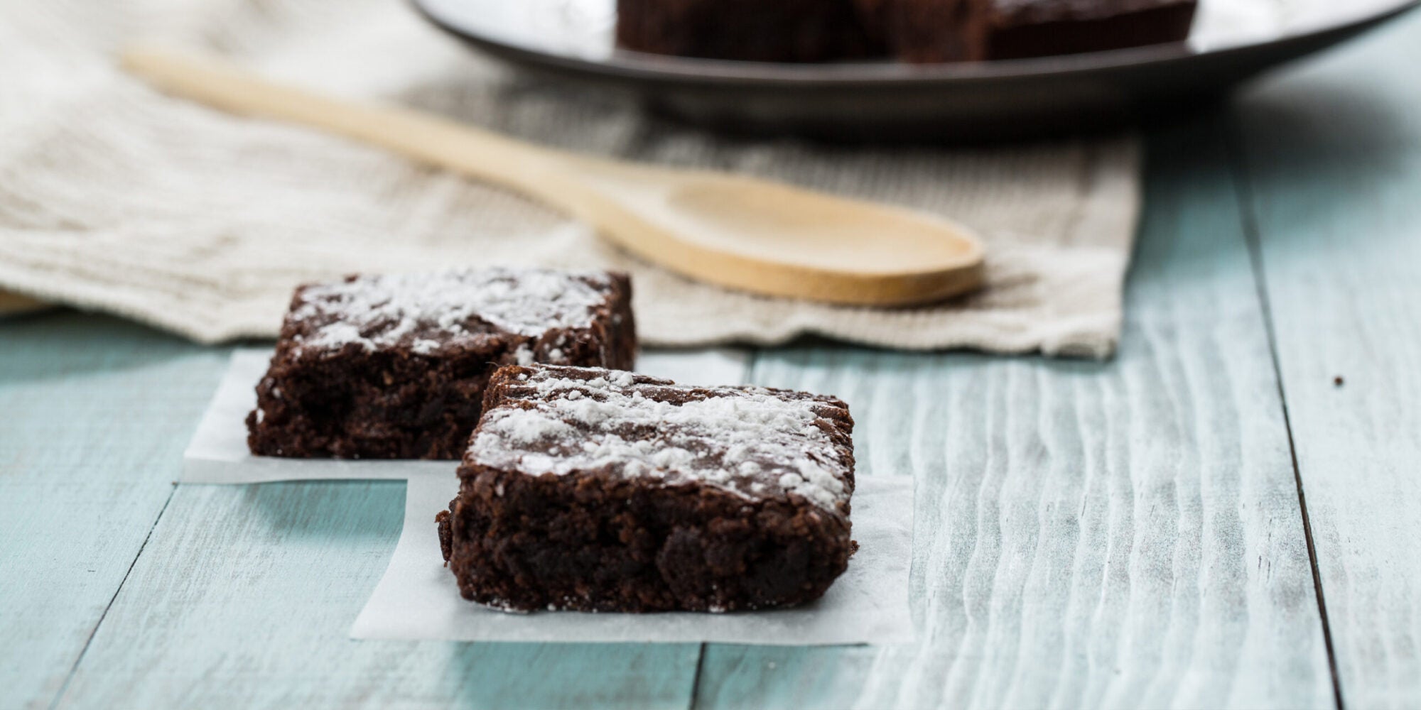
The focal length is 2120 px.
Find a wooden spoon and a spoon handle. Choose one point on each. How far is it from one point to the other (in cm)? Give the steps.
Wooden spoon: at (641, 199), depth ≈ 59.1 cm
Spoon handle: at (364, 125), depth ≈ 64.8 cm
Offset in the image plane ≈ 9.1 cm
Depth offset = 64.8 - 59.1 = 5.7 cm
Straight-line distance = sqrt(offset in the image plane^2 + depth offset^2) = sqrt(9.1^2 + 5.7^2) = 10.7 cm
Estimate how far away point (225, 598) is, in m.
0.434
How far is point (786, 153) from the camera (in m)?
0.645
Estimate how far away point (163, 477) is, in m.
0.481
